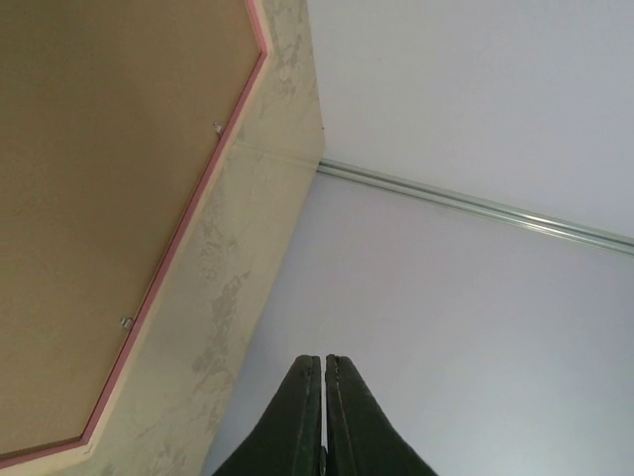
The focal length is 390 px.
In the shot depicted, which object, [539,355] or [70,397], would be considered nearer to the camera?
[70,397]

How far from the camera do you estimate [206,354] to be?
554mm

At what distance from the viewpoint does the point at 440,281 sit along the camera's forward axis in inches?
32.02

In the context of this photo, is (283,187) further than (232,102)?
Yes

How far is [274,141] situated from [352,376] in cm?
52.8

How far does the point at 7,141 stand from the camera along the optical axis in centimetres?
19.3

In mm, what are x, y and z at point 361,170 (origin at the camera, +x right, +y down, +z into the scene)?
(98, -160, 895)

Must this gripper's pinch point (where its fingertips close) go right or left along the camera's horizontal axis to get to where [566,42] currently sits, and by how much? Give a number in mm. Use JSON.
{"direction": "right", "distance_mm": 298}

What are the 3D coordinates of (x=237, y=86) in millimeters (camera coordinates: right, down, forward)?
(-84, -157, 398)

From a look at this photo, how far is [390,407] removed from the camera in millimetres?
743

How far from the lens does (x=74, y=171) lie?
237mm

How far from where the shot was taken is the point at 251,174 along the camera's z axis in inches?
20.59

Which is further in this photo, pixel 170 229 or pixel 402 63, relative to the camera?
pixel 402 63

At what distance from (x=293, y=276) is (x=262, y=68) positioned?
1.637 feet

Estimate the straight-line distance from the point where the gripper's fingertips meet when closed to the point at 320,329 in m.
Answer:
0.723

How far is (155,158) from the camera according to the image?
0.307m

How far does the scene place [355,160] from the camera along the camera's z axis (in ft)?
2.879

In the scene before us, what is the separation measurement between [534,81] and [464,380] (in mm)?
534

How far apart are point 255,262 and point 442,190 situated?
0.462 m

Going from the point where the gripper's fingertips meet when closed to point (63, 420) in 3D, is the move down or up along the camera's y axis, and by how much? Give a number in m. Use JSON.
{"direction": "down", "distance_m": 0.104}

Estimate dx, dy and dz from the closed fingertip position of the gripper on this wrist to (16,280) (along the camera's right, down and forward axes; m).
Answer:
(-0.175, -0.010, 0.124)

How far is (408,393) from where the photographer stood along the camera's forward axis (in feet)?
2.450

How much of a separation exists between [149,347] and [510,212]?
0.746m

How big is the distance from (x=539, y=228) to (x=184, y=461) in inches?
31.50

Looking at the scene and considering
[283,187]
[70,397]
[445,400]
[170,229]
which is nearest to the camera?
[70,397]

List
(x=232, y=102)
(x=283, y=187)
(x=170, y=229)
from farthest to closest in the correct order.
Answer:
(x=283, y=187) > (x=232, y=102) > (x=170, y=229)

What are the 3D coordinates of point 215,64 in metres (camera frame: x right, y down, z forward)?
(-0.093, -0.158, 0.348)
